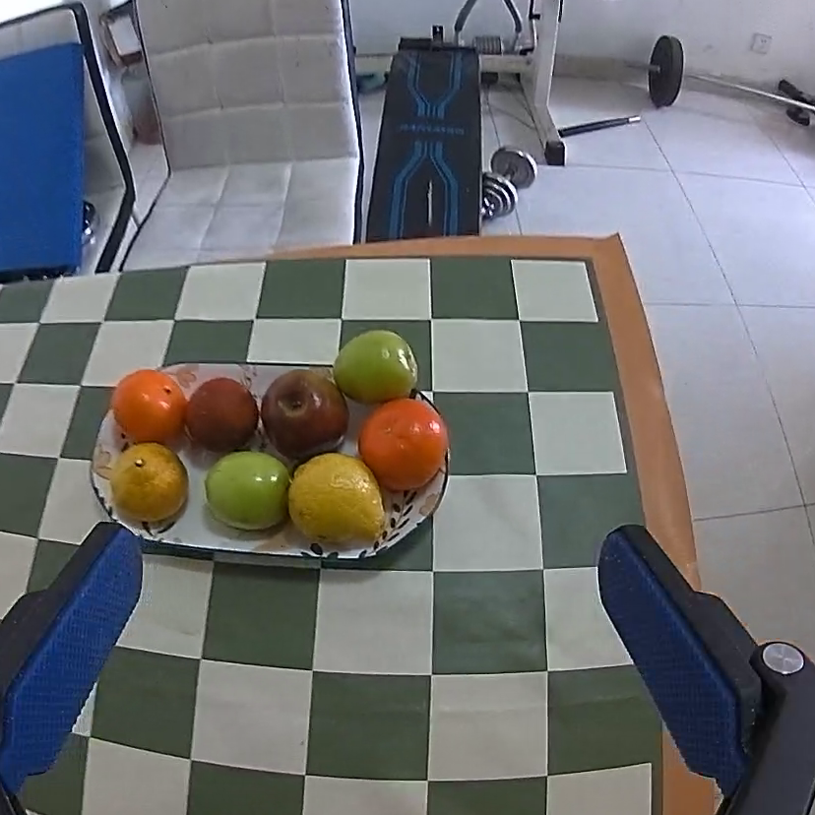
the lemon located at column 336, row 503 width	6cm
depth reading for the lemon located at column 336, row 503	38cm
